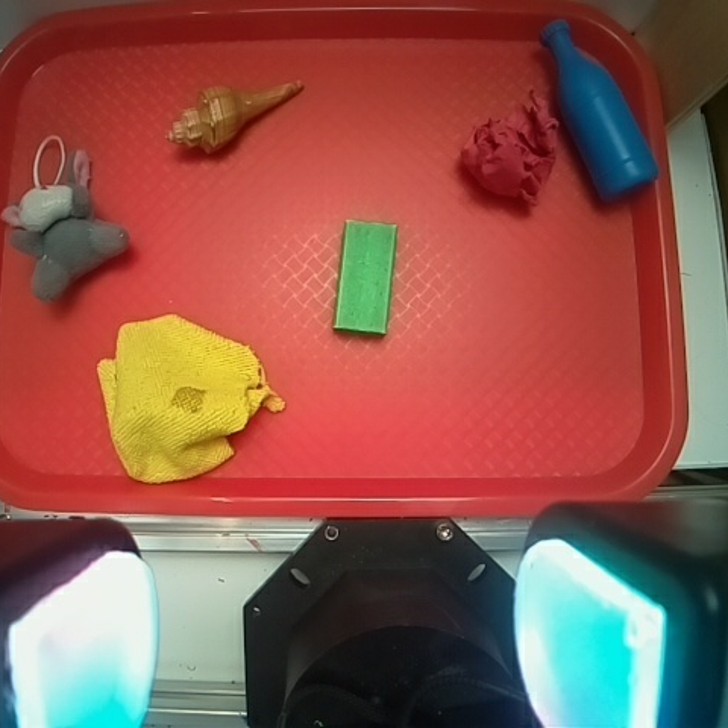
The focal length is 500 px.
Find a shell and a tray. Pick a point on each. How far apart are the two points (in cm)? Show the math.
Shell: pixel (229, 114), depth ≈ 28.2 cm
Tray: pixel (314, 490), depth ≈ 27.1 cm
Offset across the image ≈ 21.7 cm
Depth offset = 28.2 - 27.1 = 1.1 cm
Straight-line distance = sqrt(offset across the image^2 + depth offset^2) = sqrt(21.7^2 + 1.1^2) = 21.7 cm
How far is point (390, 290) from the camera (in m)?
0.28
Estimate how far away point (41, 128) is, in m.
0.30
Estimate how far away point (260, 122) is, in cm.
29.7
